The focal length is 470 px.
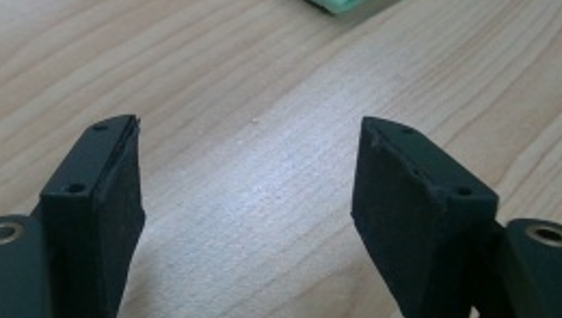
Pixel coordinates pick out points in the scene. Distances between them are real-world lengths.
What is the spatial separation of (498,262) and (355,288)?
5.6cm

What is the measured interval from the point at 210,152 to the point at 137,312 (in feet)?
0.169

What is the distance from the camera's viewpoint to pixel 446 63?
0.179 meters

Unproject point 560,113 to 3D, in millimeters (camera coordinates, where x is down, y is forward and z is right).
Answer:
(-15, 173, 95)

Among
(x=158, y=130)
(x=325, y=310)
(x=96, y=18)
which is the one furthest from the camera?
(x=96, y=18)

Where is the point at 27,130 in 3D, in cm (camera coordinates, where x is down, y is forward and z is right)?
(-0.9, 13.5, -7.8)

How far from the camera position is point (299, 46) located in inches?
6.77

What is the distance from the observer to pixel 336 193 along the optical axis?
0.141 meters

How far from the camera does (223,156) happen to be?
0.465 feet

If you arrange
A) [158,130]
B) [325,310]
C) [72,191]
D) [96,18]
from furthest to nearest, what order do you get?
[96,18]
[158,130]
[325,310]
[72,191]

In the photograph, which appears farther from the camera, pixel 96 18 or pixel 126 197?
pixel 96 18

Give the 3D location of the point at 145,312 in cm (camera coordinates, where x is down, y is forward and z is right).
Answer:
(3.8, 11.3, -3.4)

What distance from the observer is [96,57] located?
0.506ft

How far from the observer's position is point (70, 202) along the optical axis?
2.73 inches

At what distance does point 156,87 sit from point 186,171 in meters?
0.034

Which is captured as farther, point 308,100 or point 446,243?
point 308,100

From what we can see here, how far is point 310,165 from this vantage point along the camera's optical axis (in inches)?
5.71

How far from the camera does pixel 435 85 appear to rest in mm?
171

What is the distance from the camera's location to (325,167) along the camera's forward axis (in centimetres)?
14.6

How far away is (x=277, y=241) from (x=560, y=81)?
12.4 cm

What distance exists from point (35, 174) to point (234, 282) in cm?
6.5

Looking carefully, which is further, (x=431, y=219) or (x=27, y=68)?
(x=27, y=68)
